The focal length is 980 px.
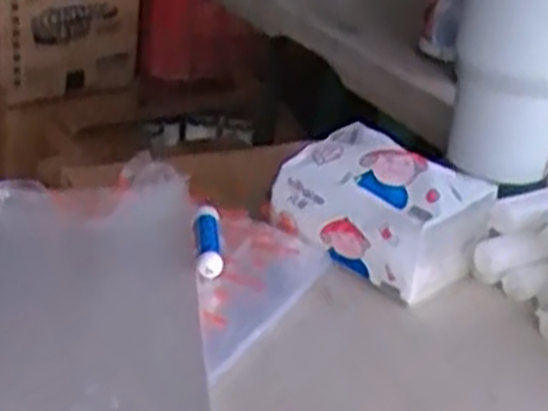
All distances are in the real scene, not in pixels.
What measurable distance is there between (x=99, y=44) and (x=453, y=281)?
4.713ft

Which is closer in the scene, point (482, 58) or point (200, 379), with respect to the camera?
point (200, 379)

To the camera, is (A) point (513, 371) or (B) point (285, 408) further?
(A) point (513, 371)

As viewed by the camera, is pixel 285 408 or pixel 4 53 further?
pixel 4 53

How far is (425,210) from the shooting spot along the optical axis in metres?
0.611

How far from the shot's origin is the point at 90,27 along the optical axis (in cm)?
191.9

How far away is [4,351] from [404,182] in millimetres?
273

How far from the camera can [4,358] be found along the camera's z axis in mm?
501

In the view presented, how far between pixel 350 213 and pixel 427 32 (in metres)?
0.437

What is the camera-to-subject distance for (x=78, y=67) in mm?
1934

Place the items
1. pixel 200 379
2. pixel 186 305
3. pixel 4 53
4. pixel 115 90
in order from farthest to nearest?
pixel 115 90, pixel 4 53, pixel 186 305, pixel 200 379

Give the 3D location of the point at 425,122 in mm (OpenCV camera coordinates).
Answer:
(175, -96, 1149)

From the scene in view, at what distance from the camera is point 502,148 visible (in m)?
0.730

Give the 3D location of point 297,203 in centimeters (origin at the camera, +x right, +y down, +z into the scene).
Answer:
(1.5, -0.1, 65.8)

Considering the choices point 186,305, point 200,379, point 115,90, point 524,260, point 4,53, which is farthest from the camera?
point 115,90

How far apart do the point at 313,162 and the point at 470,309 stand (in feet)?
0.456

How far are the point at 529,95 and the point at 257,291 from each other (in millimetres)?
260

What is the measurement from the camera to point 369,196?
63.4 centimetres

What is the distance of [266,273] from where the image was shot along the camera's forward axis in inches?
24.32

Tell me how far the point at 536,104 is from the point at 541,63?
3.1 cm

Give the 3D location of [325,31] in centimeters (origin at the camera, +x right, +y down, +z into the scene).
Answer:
(5.7, -19.8, 112.6)

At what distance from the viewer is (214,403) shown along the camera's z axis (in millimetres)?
503

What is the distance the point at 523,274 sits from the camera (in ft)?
2.127
